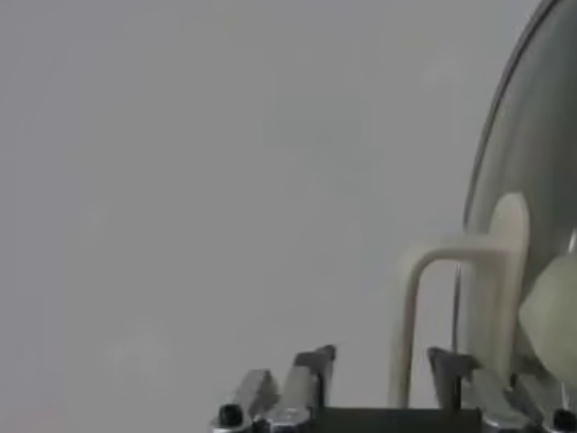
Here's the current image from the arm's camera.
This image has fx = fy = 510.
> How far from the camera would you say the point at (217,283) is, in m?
0.53 m.
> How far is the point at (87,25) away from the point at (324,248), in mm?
303 mm.
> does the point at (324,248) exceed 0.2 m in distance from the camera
Yes.
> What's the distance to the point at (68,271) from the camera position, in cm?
53 cm.
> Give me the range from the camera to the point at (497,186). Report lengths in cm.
28 cm.
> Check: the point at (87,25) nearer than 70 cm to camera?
Yes.
